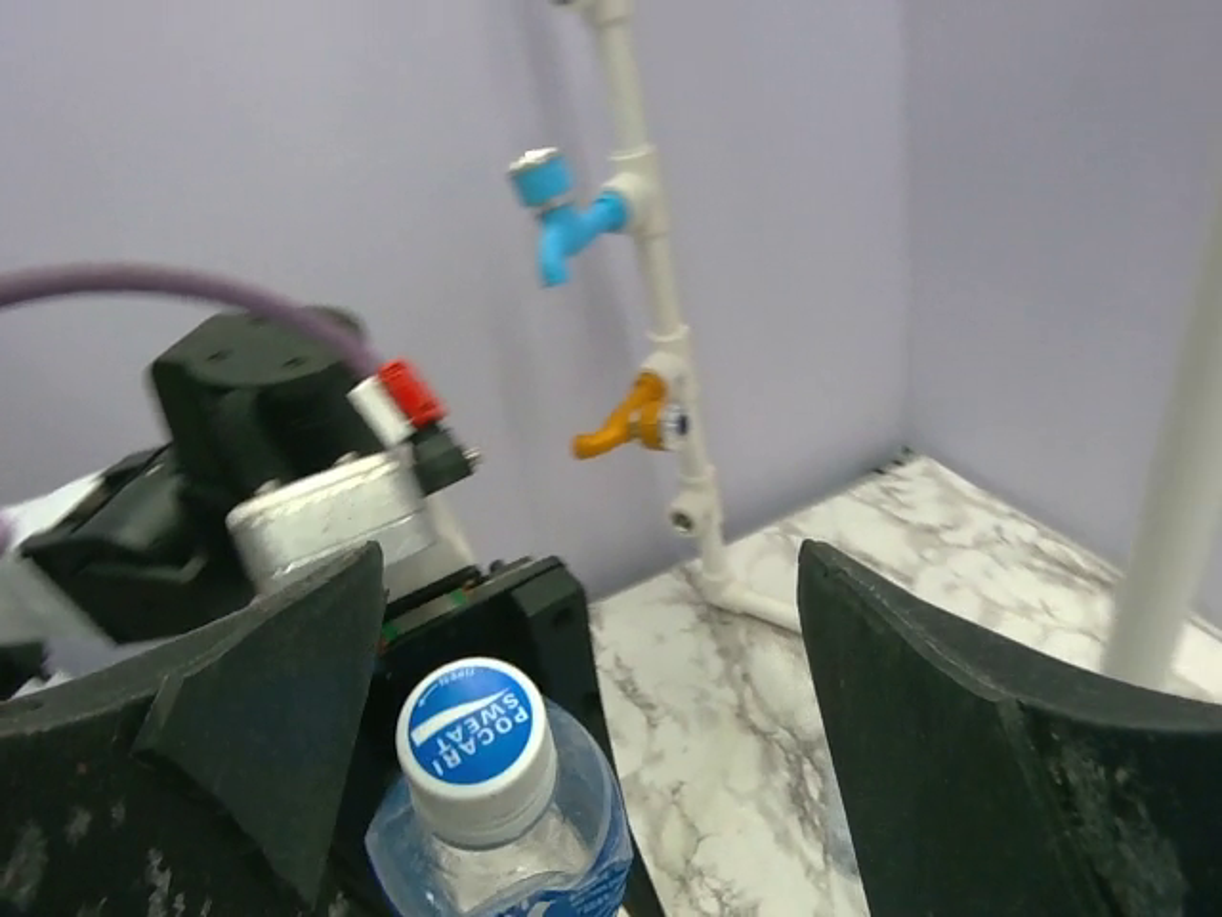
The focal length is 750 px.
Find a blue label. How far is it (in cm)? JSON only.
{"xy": [472, 717], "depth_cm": 14.4}
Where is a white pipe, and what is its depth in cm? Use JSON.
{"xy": [1169, 558], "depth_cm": 28.3}
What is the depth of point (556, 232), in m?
0.496
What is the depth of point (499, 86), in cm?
60.9
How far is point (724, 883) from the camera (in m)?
0.576
